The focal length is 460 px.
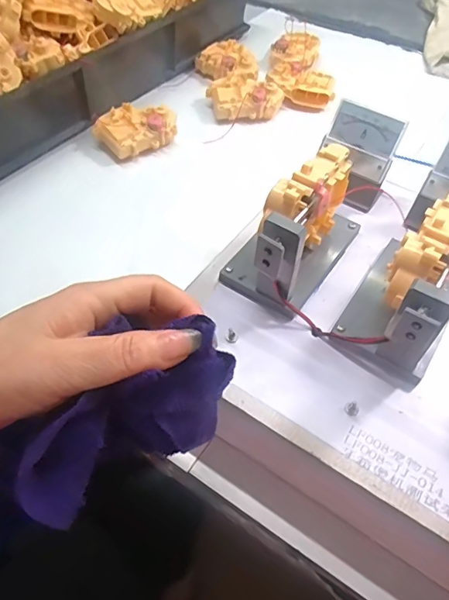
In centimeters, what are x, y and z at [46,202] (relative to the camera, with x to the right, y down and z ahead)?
(-21.6, -11.8, 56.2)

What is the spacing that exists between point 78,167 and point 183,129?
0.500 ft

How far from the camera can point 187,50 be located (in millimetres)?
687

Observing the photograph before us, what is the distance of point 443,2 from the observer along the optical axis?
2.836ft

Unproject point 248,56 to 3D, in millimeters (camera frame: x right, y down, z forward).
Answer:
(35, -362, 687)

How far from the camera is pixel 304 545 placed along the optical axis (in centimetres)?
32.5

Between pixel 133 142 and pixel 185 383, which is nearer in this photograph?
pixel 185 383

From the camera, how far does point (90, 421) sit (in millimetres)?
214

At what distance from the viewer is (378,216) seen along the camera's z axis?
42.2 cm

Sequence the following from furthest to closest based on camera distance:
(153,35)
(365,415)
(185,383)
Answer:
(153,35) → (365,415) → (185,383)

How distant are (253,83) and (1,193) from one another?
0.36 meters

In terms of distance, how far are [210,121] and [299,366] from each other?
45.0cm

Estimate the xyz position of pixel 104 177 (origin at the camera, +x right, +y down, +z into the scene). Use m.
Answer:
(-0.150, -0.154, 0.579)

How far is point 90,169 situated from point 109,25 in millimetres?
184

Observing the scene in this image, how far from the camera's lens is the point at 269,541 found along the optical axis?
1.093 feet

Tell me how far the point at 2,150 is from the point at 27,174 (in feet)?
0.14

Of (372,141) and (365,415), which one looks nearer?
(365,415)

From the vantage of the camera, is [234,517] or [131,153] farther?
[131,153]

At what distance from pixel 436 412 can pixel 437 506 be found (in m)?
0.06

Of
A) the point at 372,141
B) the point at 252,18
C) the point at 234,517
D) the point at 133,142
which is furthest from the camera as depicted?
the point at 252,18

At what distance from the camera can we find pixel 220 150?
2.046ft

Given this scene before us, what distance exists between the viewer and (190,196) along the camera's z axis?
0.65 m

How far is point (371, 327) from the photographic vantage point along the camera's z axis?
0.33 meters
